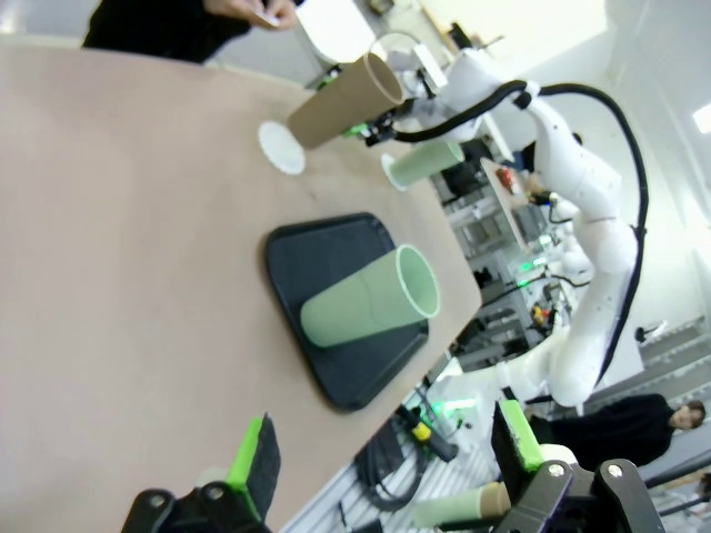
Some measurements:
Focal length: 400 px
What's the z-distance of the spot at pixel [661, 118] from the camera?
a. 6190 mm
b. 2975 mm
b
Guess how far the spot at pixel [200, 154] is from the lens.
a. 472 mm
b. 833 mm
a
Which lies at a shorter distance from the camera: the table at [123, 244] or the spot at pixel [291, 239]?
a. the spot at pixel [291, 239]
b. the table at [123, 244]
b
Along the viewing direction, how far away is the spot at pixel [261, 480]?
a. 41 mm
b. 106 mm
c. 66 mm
b
